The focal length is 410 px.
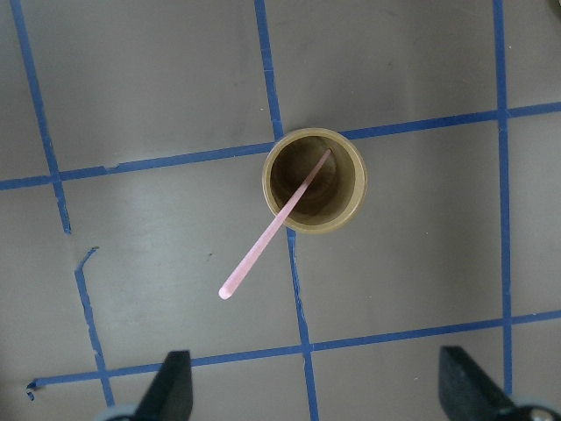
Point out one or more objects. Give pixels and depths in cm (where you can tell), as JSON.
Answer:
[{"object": "chopstick", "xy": [267, 238], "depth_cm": 28.9}, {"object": "holder", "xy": [317, 181]}]

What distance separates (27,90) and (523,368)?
2.112 feet

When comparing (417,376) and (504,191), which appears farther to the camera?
(417,376)

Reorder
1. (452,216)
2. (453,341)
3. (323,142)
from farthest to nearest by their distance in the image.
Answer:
(453,341), (452,216), (323,142)

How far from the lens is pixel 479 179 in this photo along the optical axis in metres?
0.442

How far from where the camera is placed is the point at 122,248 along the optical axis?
45.2 cm

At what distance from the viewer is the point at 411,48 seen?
41.4 cm

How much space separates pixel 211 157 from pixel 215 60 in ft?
0.326

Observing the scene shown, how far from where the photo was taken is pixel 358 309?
0.471 meters

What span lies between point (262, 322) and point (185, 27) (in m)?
0.330

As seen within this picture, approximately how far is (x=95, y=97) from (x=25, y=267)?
0.682 ft

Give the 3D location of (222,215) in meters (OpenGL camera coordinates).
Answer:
(-0.070, -0.008, -0.447)

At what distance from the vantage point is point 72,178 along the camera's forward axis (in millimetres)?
436

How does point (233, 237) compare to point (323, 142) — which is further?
point (233, 237)

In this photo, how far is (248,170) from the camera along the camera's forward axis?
1.434 ft

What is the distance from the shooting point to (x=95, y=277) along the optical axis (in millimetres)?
459

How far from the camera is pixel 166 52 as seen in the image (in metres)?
0.412

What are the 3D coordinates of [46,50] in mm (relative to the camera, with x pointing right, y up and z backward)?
(-244, 160, -410)
